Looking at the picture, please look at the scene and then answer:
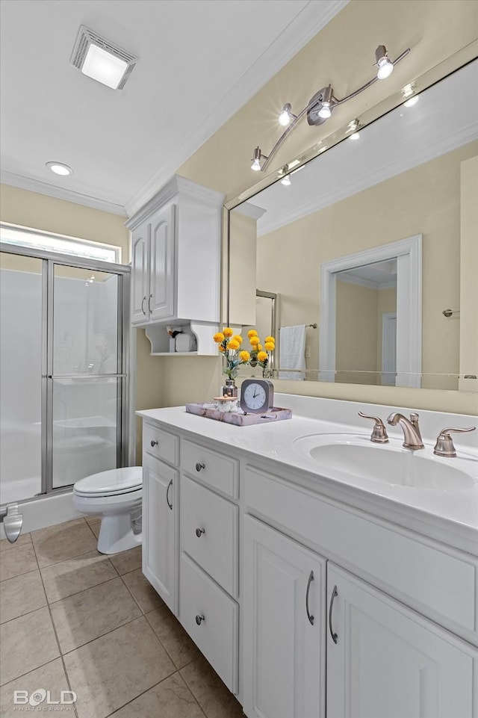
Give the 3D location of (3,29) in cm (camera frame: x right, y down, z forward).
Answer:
(-109, -152, 158)

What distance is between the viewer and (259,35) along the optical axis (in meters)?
1.58

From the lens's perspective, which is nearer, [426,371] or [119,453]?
[426,371]

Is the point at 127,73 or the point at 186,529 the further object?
the point at 127,73

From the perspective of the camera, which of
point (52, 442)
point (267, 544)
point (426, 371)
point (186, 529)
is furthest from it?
point (52, 442)

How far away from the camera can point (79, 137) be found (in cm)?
231

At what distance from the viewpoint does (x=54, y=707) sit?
3.78 ft

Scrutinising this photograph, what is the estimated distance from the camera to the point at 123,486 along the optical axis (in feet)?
6.59

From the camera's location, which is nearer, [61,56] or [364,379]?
[364,379]

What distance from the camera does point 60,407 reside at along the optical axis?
2541mm

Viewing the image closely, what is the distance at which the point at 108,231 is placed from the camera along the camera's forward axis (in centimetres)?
320

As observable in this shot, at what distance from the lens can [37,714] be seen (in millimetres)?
1129

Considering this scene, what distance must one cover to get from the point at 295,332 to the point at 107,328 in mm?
1753

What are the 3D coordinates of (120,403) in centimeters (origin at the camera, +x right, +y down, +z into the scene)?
(-97, 37, 279)

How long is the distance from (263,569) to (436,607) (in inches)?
19.2

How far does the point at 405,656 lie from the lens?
64 centimetres

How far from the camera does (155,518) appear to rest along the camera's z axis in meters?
1.55

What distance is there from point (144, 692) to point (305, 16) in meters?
2.72

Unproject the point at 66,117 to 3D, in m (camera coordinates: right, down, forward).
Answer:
(-1.08, -1.51, 2.14)

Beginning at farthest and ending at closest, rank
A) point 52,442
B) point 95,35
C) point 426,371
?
point 52,442 > point 95,35 > point 426,371

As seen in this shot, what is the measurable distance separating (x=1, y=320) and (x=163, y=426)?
168 cm

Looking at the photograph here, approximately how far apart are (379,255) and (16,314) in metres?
2.38

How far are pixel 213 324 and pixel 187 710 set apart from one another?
1.63 metres
